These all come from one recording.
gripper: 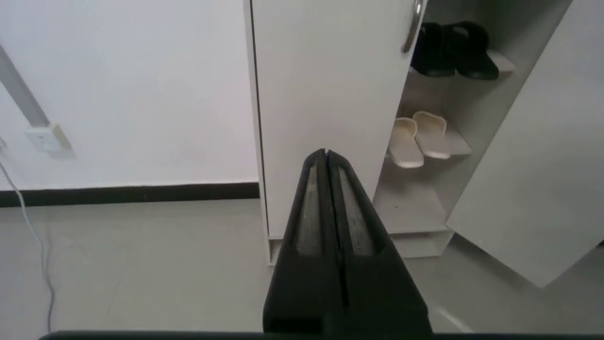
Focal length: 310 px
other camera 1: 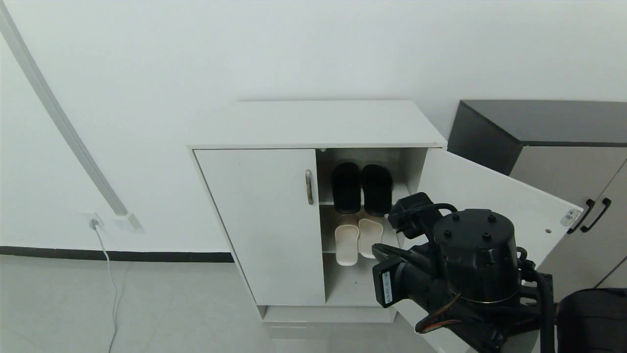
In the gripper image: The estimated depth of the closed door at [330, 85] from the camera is 53 cm.
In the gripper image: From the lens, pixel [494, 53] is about 67 cm away.
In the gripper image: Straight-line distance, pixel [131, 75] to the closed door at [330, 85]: 57 cm.
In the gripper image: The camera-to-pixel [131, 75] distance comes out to 79 cm.
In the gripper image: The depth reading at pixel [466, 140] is 81 cm.
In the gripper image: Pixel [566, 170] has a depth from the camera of 61 cm.
